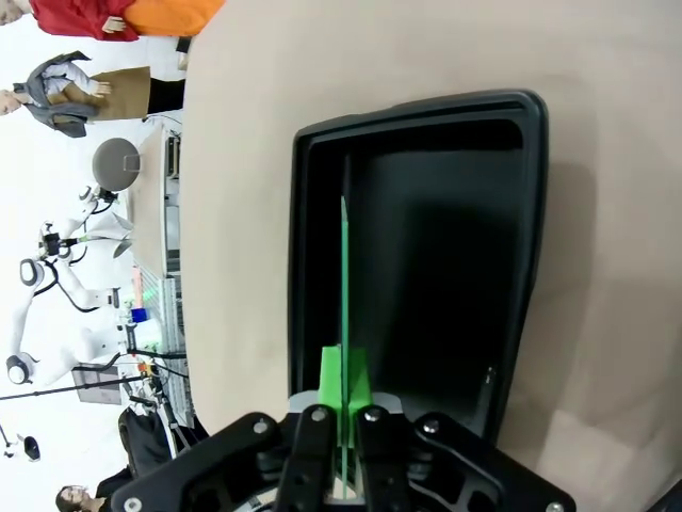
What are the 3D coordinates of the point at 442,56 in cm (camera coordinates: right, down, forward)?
(4.8, -9.8, 15.5)

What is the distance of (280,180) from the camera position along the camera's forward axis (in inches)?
11.01

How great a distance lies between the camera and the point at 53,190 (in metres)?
2.208

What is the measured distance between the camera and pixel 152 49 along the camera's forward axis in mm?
2561

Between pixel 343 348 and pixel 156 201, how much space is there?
4.684 ft

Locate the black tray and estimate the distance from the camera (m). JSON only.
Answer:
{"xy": [416, 115], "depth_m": 0.138}

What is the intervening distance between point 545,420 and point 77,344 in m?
1.627

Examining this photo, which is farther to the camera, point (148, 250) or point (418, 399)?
point (148, 250)

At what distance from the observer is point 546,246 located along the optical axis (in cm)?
12.8

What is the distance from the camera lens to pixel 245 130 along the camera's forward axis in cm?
32.7

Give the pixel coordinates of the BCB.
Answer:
(344, 281)

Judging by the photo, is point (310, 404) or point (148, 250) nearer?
point (310, 404)

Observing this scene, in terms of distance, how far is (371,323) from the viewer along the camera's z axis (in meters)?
0.209

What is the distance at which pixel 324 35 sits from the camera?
22.2cm

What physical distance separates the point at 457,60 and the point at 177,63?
3343 millimetres

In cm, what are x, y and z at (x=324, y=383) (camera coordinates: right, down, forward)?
(-0.6, 4.4, 13.9)

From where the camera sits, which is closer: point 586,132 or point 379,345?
point 586,132

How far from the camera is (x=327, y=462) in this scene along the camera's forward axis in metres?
0.095

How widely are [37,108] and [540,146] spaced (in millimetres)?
2552
